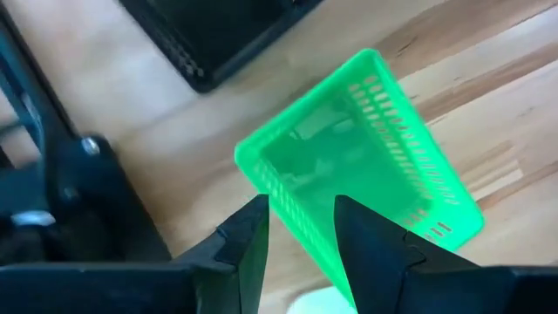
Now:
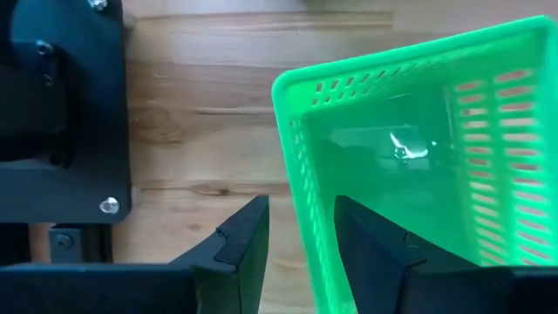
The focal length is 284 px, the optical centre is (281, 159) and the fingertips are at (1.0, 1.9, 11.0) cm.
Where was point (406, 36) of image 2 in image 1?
[302, 68]
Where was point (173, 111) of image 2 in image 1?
[171, 191]
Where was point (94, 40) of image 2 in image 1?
[101, 176]
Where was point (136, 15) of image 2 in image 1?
[115, 138]
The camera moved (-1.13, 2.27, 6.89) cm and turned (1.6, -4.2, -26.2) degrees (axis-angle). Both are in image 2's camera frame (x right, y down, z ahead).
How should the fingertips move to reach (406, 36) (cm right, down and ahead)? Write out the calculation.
Same point in image 1: (302, 68)
Lens distortion: small
Without the rotation = (302, 68) rotated by (-1.6, 4.2, 26.2) degrees = (359, 99)
Disparity in y = 99 − 36 = 63 px
Pixels from centre = 99 − 159 = -60 px
Depth = (focal length × move down − pixels from centre × move ahead) ÷ disparity = (284 × 2.27 − (-60) × 6.89) ÷ 63 = (644.68 − (-413.4)) ÷ 63 = 1058.08 ÷ 63 = 16.8 cm
Right of the camera ≈ 7.5 cm
Down from the camera ≈ -7.4 cm
Offset = (right, down, depth) − fingertips = (7.5, -7.4, 16.8) − (1.0, 1.9, 11.0) = (6.5, -9.3, 5.8) cm
Between the fingers? no
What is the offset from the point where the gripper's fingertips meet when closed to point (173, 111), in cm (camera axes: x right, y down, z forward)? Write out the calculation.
Same point in image 1: (171, 191)
Lens distortion: small
Without the rotation = (171, 191) rotated by (-1.6, 4.2, 26.2) degrees = (189, 152)
Disparity in y = 152 − 111 = 41 px
Pixels from centre = 152 − 159 = -7 px
Depth = (focal length × move down − pixels from centre × move ahead) ÷ disparity = (284 × 2.27 − (-7) × 6.89) ÷ 41 = (644.68 − (-48.23)) ÷ 41 = 692.91 ÷ 41 = 16.9 cm
Right of the camera = (x − centre x) × depth ÷ focal length = (173 − 281) × 16.9 ÷ 284 = -6.4 cm
Down from the camera = (y − centre y) × depth ÷ focal length = (111 − 159) × 16.9 ÷ 284 = -2.9 cm
Offset = (right, down, depth) − fingertips = (-6.4, -2.9, 16.9) − (1.0, 1.9, 11.0) = (-7.4, -4.8, 5.9) cm
Between the fingers? no
